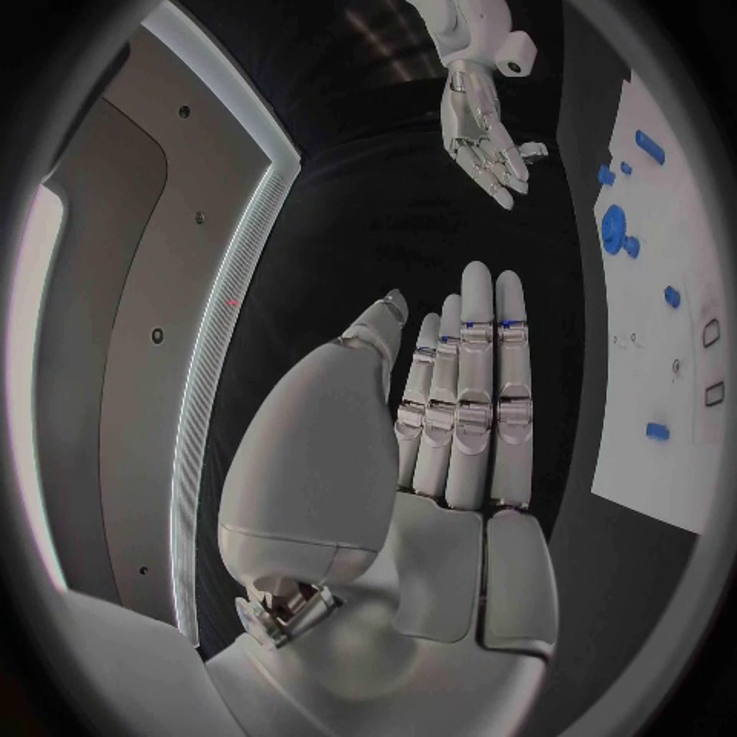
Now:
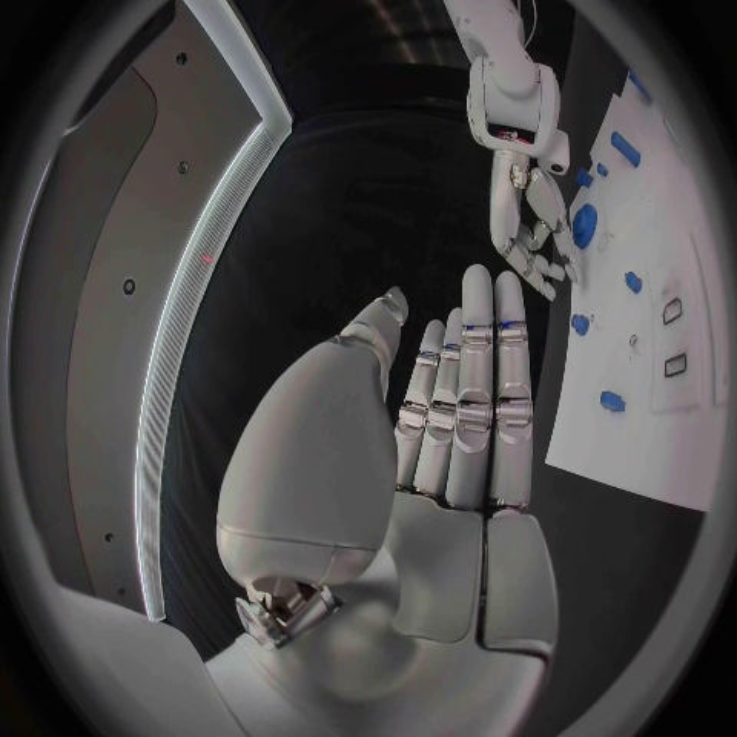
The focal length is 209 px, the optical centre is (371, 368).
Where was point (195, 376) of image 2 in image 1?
[227, 418]
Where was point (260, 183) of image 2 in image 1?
[276, 223]
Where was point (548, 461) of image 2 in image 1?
[594, 490]
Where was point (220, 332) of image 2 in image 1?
[248, 374]
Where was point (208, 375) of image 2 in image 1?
[239, 416]
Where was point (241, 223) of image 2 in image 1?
[262, 264]
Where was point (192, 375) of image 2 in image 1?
[223, 416]
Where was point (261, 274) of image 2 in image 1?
[285, 314]
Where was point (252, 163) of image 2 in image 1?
[266, 205]
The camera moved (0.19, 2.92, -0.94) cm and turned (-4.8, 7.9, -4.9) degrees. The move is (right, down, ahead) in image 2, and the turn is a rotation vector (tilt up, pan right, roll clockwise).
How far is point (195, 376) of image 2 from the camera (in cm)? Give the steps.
Same point in image 1: (227, 418)
Lens distortion: too large to triangulate
Depth ≈ 83.1 cm
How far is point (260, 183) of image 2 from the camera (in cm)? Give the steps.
Same point in image 1: (276, 223)
Lens distortion: too large to triangulate
Depth ≈ 105.9 cm
